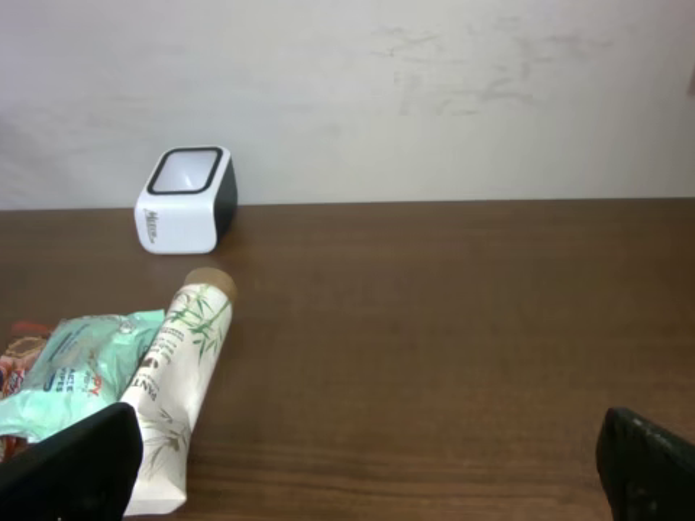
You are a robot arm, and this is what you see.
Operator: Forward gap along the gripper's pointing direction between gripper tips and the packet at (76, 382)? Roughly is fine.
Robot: 16 cm
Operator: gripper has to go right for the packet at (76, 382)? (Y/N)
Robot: N
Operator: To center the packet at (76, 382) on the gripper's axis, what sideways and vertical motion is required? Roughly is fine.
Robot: left 18 cm, then down 12 cm
